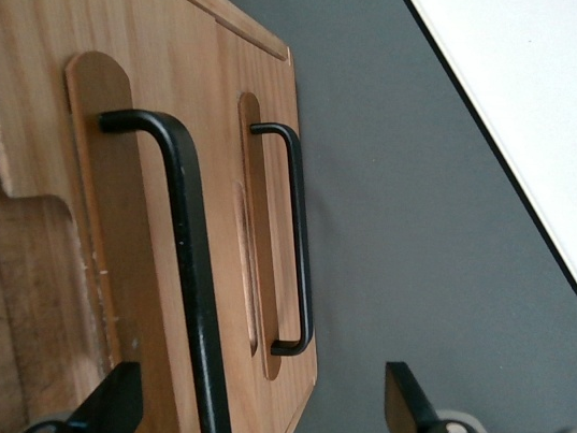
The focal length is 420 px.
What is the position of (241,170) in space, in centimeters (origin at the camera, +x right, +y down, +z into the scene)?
(-3.1, -3.0, 27.3)

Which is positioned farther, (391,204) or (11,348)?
(391,204)

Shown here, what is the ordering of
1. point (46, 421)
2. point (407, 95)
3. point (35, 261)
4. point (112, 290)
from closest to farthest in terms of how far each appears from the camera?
point (46, 421), point (35, 261), point (112, 290), point (407, 95)

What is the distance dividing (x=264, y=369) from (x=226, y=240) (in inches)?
4.58

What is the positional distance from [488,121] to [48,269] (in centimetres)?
35.9

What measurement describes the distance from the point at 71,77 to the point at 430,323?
0.380 meters

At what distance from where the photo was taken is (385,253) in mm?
413

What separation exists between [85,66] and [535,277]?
389 millimetres

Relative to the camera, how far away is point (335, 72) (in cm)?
40.0

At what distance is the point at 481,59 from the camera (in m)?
0.359

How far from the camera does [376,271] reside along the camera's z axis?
0.419 metres

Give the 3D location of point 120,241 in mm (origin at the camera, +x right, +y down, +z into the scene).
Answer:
(-62, 9, 151)

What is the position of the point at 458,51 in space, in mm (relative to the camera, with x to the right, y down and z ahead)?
(147, -144, 363)

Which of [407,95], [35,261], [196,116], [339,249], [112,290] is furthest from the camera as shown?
[339,249]

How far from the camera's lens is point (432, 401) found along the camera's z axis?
1.384ft

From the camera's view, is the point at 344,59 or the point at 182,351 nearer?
the point at 182,351

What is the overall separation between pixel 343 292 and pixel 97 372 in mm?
319

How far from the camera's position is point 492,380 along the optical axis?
0.399 m

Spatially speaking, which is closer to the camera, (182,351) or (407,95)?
(182,351)

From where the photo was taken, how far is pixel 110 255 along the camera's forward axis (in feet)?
0.476

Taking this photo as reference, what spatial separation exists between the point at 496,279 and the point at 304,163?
214 mm

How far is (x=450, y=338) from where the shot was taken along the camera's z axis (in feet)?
1.331

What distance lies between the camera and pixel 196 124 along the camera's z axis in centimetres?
21.7
